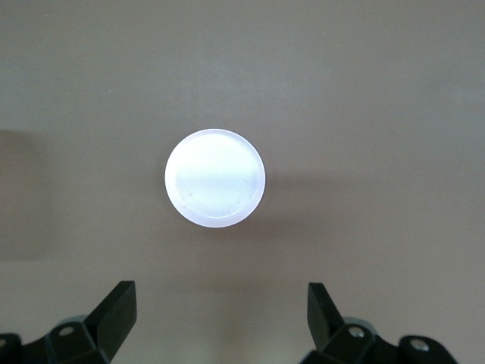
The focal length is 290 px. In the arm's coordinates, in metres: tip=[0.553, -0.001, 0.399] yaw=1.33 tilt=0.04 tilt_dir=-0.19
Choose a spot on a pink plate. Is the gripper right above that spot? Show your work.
Pink plate: pixel (216, 178)
Spot straight below the gripper: (236, 182)
Error right in the picture ≈ -0.036 m
Error up in the picture ≈ 0.009 m
Picture right, in the arm's axes = (cos(yaw), sin(yaw)) = (cos(1.33), sin(1.33)) = (0.238, 0.971)
Picture up, in the arm's axes = (-sin(yaw), cos(yaw)) = (-0.971, 0.238)
Move = error right × picture right + error up × picture up = -0.036 × (0.238, 0.971) + 0.009 × (-0.971, 0.238) = (-0.017, -0.033) m
New position = tip + move = (0.553, -0.001) + (-0.017, -0.033) = (0.536, -0.034) m
Length of the move = √((-0.017)² + (-0.033)²) = 0.037 m
Lined up (within 0.02 m)? 0.037 ≥ 0.02, so no
